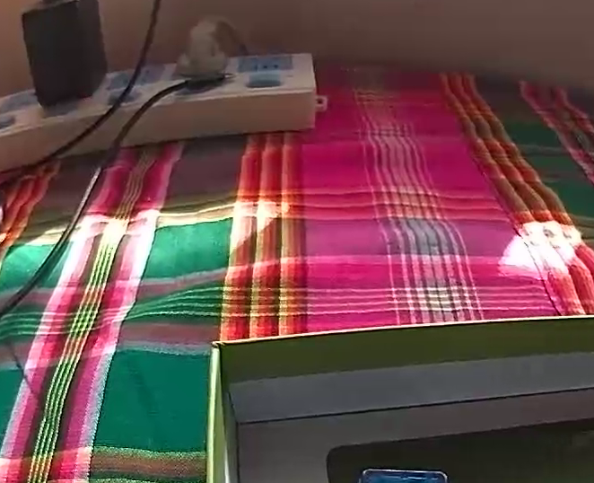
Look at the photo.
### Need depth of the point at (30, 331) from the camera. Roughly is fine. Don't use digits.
twenty centimetres

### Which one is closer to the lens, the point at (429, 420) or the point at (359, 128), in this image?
the point at (429, 420)

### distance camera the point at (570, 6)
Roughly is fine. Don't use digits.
thirty-eight centimetres

